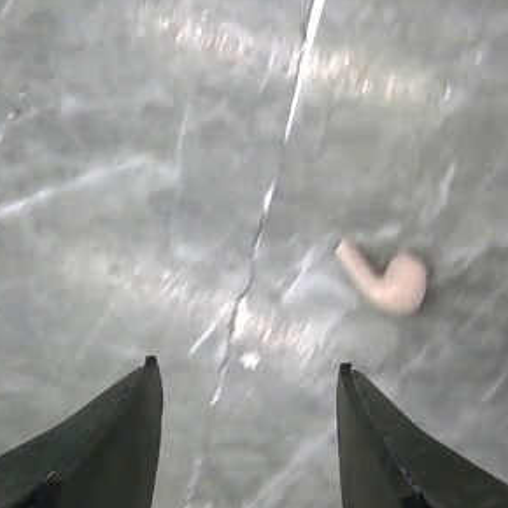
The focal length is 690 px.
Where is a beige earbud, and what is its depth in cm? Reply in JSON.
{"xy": [395, 289], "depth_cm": 21.7}
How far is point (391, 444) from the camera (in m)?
0.101
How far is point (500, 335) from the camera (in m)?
0.213
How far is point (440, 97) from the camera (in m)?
0.206
